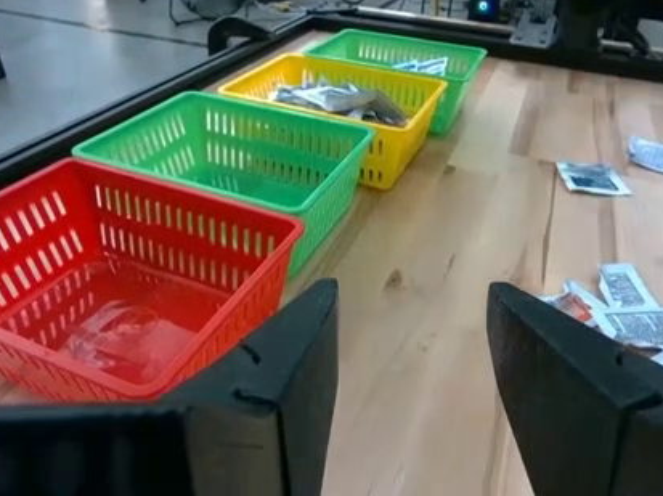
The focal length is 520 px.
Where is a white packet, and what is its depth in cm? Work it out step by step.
Location: (620, 284)
Edges: (599, 285), (644, 285)
Size in pixels = 644 - 599 = 45 px
Physical size: about 3.0 cm
Depth = focal length * physical size / size in pixels = 520 * 3.0 / 45 = 34.7 cm
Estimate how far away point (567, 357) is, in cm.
7.3
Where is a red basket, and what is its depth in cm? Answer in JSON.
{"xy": [93, 281], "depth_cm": 30.6}
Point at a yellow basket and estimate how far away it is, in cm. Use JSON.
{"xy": [289, 63], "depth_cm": 51.0}
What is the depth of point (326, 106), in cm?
43.2
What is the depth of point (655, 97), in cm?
63.3
